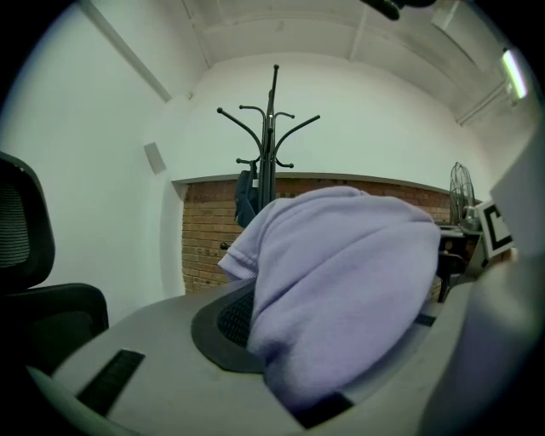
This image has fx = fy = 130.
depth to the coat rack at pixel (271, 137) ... 12.9 inches
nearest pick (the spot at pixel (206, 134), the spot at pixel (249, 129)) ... the spot at pixel (249, 129)
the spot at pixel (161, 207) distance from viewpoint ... 27.8 inches
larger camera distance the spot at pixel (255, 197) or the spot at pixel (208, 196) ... the spot at pixel (208, 196)
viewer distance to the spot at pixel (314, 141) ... 27.7 inches
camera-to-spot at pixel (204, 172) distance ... 29.1 inches
